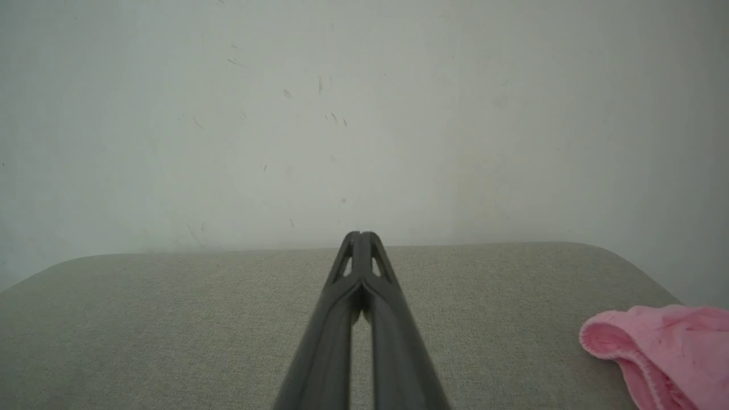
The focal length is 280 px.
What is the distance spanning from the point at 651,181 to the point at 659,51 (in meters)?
0.209

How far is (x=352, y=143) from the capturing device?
0.483m

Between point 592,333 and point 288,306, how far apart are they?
303 mm

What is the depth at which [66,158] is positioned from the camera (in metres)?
0.580

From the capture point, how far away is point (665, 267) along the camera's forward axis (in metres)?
0.518

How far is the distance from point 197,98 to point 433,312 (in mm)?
507

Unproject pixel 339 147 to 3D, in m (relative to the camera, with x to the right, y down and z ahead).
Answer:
(-0.041, -0.098, 0.490)

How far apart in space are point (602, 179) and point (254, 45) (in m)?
0.618

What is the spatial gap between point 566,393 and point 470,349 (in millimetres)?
76

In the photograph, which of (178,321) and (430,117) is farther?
(430,117)

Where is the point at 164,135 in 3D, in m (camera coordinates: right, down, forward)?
(-0.378, -0.130, 0.525)

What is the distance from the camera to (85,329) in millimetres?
320

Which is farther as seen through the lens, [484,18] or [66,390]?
[484,18]

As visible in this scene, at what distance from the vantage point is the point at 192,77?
469mm

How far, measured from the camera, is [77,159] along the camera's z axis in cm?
57.6

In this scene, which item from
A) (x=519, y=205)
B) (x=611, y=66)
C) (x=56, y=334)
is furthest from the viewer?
(x=519, y=205)

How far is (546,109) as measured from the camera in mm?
427

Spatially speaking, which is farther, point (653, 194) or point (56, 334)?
point (653, 194)

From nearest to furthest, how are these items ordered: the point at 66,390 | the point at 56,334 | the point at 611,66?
the point at 66,390
the point at 56,334
the point at 611,66

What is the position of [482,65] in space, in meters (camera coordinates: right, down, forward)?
(0.176, -0.204, 0.409)

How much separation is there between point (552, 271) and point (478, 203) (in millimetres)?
180

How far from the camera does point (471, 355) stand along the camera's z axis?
249mm

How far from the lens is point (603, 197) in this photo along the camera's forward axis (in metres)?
0.483
